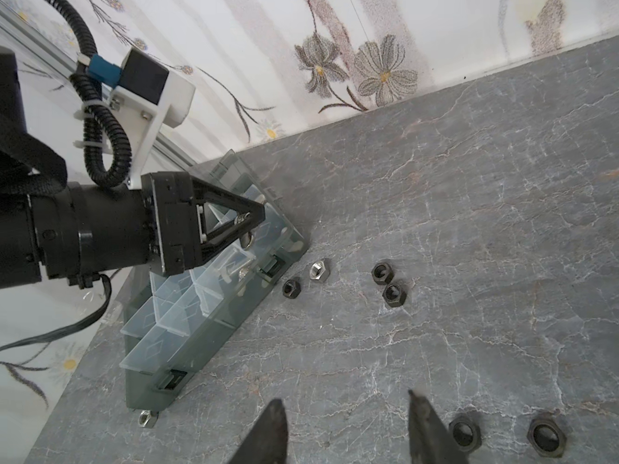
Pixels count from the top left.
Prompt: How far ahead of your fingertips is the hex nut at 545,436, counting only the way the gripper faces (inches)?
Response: 2.8

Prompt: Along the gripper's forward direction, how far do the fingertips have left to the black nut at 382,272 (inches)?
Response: 9.1

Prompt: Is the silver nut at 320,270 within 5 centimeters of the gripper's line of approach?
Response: no

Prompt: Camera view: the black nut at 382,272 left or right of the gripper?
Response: right

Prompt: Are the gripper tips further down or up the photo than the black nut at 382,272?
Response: down

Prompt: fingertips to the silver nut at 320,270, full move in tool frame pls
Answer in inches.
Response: 1.1 left, 5.0 down and 10.9 forward

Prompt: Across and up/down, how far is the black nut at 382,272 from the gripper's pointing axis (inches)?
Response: 1.7 right and 4.0 down

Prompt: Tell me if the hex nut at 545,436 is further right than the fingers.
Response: yes

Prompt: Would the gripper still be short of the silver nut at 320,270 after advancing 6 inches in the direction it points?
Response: yes

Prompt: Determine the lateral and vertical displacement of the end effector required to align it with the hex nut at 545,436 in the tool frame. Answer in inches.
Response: 5.4 right and 4.8 down

